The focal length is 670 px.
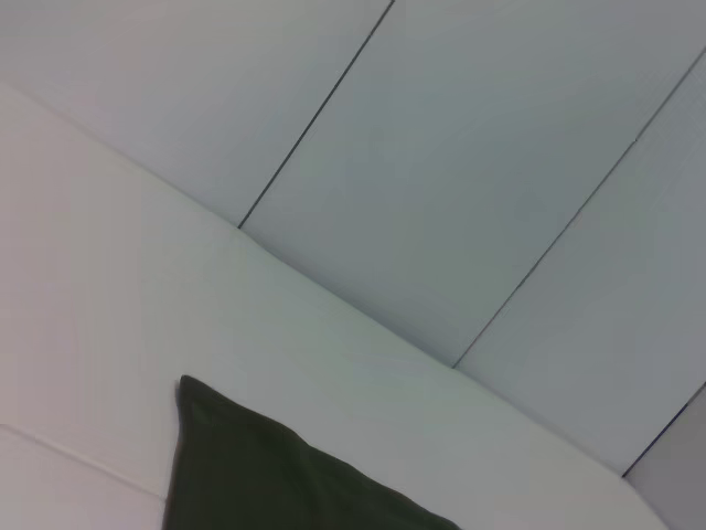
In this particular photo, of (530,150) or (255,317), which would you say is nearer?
(255,317)

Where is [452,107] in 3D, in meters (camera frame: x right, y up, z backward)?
(0.138, 0.207, -0.866)

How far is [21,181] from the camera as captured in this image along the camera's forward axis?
21.89 inches

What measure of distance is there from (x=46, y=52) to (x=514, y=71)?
56.3cm

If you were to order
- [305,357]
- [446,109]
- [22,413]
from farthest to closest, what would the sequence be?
[446,109] → [305,357] → [22,413]

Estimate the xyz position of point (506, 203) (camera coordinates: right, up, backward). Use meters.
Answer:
(0.219, 0.089, -0.914)

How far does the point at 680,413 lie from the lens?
1.056 metres

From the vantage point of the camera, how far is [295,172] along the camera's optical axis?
2.835ft

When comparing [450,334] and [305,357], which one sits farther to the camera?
[450,334]

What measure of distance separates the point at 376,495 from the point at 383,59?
0.555 metres

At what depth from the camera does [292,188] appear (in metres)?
0.870

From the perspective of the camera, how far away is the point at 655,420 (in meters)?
1.055

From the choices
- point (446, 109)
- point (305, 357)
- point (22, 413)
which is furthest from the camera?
point (446, 109)

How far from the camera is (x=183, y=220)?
75.5 cm

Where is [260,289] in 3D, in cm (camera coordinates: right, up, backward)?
(-9.0, -2.2, -71.7)

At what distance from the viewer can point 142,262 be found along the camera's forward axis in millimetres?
573

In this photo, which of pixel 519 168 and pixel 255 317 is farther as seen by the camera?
pixel 519 168

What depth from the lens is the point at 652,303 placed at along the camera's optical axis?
3.248 feet

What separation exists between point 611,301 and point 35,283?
31.61 inches

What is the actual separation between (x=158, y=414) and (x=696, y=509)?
876 millimetres

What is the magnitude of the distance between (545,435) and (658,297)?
0.259m

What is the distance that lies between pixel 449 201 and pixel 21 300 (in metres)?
0.610

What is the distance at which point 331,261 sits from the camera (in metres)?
0.906
